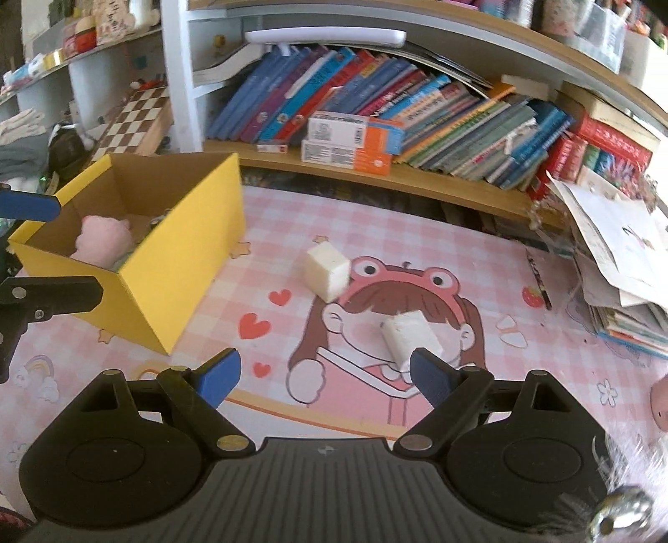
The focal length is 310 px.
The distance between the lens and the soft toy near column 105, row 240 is 30.1 cm.
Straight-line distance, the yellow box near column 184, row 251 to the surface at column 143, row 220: 22.3 cm.
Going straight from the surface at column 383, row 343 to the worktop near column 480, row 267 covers 19.3 cm.
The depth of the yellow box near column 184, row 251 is 27.8 cm.
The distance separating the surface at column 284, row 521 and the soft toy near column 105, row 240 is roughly 37.6 cm.
